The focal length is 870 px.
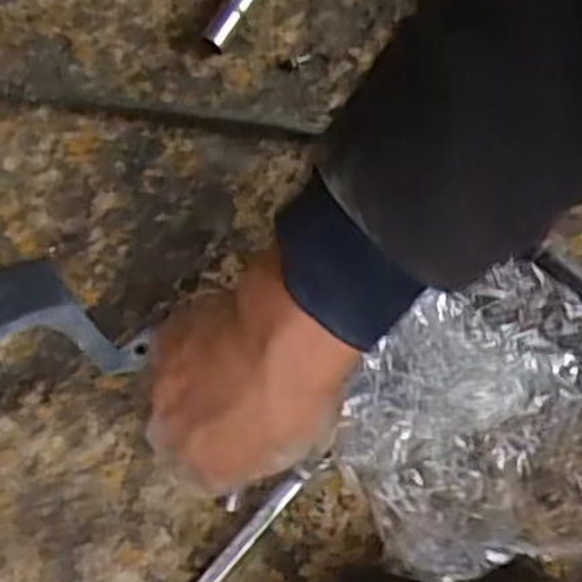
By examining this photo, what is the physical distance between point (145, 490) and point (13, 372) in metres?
0.108

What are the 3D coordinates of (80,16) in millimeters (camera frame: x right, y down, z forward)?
(-144, -190, 600)

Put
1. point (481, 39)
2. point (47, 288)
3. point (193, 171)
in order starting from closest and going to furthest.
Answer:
point (481, 39) → point (47, 288) → point (193, 171)

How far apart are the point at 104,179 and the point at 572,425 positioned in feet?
1.065

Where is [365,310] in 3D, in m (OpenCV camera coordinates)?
(0.029, 0.007, 0.337)

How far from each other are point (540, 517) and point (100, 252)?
0.991 feet

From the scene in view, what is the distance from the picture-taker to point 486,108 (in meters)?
0.307

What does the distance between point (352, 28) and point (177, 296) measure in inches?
8.91

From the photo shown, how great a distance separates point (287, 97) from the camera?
57.9cm

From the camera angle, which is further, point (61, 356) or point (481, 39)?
point (61, 356)

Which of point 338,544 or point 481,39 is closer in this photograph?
point 481,39

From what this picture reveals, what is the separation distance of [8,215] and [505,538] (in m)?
0.352

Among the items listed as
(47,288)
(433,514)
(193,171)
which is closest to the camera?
(433,514)

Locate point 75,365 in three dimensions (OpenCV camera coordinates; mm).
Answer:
(-126, 43, 523)

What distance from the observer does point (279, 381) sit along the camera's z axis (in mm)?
355

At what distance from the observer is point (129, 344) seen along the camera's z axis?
51.8 centimetres

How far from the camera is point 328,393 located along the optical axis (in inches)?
14.02

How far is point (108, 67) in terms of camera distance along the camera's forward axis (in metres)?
0.586

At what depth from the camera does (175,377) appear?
0.386 metres

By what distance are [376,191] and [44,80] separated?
346mm

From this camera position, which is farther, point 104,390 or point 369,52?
point 369,52

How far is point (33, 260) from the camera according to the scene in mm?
541

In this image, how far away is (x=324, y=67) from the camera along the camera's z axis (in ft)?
1.909
